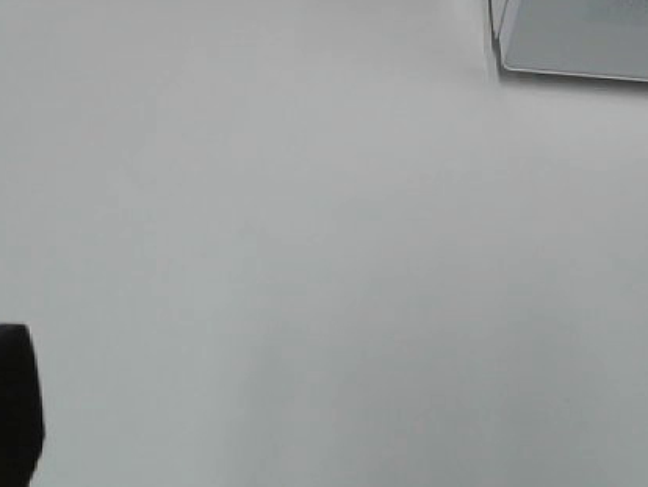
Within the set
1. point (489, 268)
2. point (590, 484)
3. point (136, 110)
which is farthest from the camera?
point (136, 110)

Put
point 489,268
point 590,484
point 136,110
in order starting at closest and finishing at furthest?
1. point 590,484
2. point 489,268
3. point 136,110

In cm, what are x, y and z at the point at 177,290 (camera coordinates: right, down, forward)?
(-7.6, 2.4, 41.0)

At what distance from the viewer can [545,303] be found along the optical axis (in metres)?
0.407

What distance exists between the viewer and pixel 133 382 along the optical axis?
37.9 centimetres

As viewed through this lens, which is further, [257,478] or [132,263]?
[132,263]

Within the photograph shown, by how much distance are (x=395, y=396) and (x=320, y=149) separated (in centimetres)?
16.7

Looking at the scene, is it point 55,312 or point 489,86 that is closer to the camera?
point 55,312

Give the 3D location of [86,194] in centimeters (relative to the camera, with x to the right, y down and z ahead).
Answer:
(-13.6, -2.8, 44.9)

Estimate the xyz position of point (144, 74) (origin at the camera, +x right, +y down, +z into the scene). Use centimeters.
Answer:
(-11.9, -11.3, 51.2)

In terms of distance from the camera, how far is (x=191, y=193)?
0.450 meters

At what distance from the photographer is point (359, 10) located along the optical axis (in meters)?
0.559

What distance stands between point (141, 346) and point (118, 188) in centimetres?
10.7

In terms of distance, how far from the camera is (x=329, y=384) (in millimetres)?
378

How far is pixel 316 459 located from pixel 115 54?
1.029 feet

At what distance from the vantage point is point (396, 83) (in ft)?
1.671

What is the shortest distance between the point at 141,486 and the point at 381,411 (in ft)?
0.362

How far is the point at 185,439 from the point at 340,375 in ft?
0.252

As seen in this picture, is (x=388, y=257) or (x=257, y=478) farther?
(x=388, y=257)

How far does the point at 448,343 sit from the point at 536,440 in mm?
61

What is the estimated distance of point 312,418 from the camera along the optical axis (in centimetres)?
36.8

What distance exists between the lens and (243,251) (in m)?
0.425

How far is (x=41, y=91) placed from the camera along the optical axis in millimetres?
502
